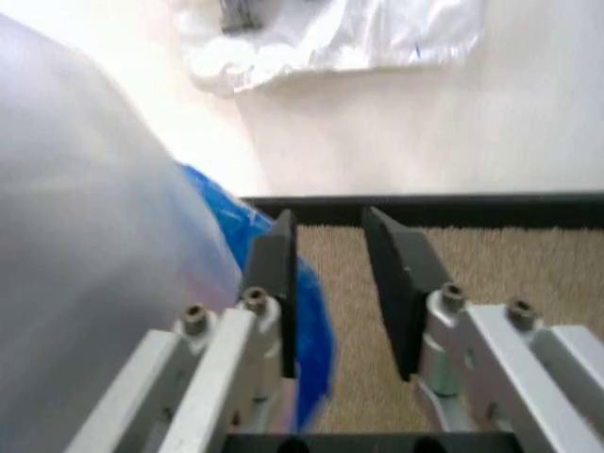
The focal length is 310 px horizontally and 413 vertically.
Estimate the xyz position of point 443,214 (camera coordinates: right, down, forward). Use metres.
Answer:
(0.214, -0.014, 0.453)

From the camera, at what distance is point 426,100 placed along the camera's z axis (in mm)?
361

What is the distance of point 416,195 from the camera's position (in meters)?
0.447

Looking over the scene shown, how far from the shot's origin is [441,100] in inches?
14.04

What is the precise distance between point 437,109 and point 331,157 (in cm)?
14.8

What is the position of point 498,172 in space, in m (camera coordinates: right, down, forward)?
(0.256, -0.053, 0.389)

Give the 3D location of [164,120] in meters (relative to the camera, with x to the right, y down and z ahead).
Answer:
(-0.217, -0.129, 0.493)

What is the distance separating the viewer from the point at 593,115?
12.66 inches

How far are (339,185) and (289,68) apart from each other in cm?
17.4

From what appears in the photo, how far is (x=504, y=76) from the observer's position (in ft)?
1.059

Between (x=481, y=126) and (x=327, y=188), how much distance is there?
0.219 m

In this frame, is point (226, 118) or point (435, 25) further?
point (226, 118)

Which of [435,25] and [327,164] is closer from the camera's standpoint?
[435,25]

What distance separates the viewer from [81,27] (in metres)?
0.430

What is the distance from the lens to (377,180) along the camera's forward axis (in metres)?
0.452

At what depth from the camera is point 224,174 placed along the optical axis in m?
0.532

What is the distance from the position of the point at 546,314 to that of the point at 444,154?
0.627 ft

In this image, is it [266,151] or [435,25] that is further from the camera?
[266,151]

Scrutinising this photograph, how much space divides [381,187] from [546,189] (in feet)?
0.672

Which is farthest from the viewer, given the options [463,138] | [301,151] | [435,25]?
[301,151]

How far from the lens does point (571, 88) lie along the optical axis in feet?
1.024

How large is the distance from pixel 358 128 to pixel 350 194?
0.097m

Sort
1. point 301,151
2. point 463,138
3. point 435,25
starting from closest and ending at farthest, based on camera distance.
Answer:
point 435,25
point 463,138
point 301,151
